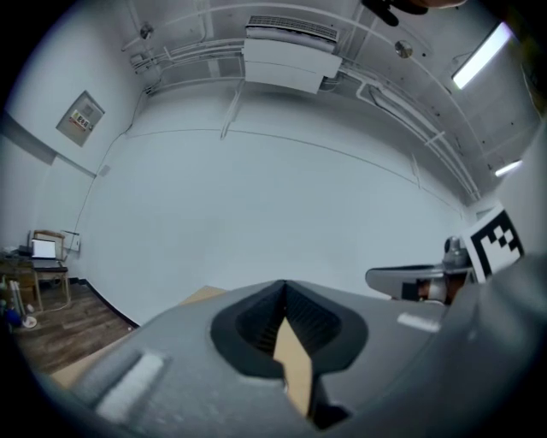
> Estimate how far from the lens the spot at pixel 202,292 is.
~62 cm.
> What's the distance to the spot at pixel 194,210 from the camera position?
~83 cm.
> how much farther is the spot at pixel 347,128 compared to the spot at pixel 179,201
~36 cm.
